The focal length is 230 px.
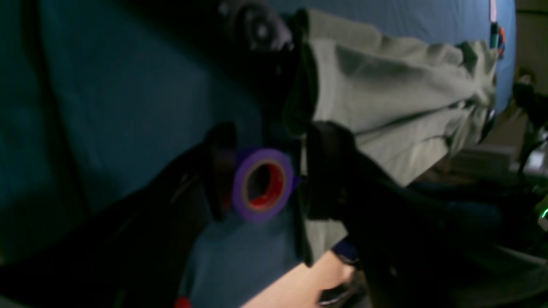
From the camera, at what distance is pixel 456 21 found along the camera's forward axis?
1.229ft

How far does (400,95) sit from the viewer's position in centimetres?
26.6

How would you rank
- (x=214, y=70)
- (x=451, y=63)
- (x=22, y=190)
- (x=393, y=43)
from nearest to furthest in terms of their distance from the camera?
1. (x=22, y=190)
2. (x=214, y=70)
3. (x=393, y=43)
4. (x=451, y=63)

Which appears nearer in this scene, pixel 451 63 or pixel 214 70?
pixel 214 70

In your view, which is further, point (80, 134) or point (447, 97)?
point (447, 97)

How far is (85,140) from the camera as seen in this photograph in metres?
0.10

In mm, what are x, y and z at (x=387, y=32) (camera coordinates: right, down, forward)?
(117, -133, 248)

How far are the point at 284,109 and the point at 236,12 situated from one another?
6.7cm

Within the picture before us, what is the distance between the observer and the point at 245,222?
0.17 meters

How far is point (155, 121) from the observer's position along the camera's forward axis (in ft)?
0.40

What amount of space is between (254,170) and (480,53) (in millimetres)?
567

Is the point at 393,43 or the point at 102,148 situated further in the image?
the point at 393,43

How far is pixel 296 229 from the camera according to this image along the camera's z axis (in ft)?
0.68

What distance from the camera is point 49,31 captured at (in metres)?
0.09

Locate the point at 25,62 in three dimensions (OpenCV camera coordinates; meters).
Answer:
(-0.099, -0.037, 0.089)

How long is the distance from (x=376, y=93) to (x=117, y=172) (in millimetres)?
232

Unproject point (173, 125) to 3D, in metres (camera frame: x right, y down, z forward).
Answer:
(-0.057, -0.017, 0.127)

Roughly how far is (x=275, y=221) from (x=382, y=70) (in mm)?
179

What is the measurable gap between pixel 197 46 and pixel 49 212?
0.346ft

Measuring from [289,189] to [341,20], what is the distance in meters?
0.14

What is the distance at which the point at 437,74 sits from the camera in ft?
0.98

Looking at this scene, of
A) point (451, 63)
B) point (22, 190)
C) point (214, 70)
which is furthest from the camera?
point (451, 63)

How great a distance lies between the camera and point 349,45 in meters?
0.20
